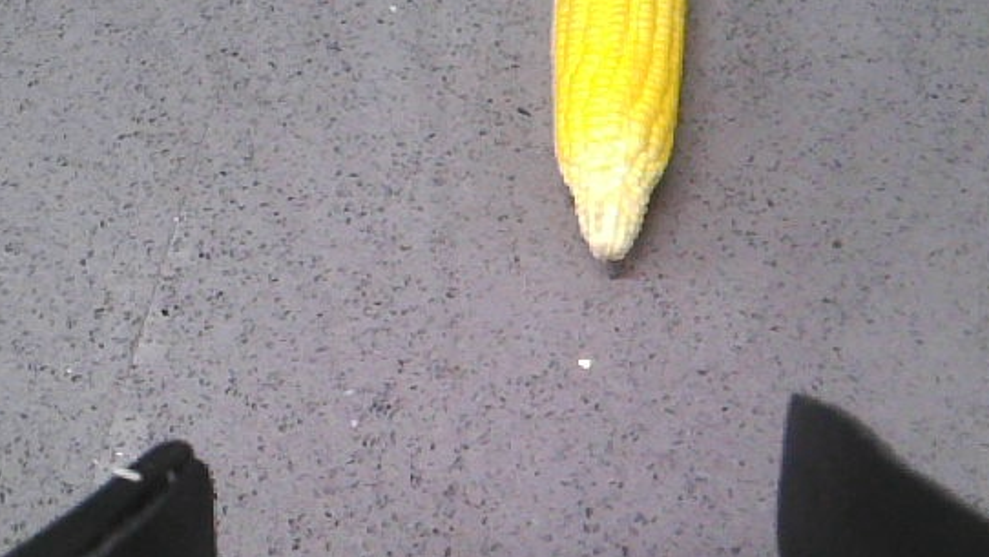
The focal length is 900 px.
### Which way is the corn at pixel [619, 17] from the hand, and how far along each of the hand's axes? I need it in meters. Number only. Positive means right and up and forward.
(0.043, 0.037, 0.229)

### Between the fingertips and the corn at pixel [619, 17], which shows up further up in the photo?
the corn at pixel [619, 17]

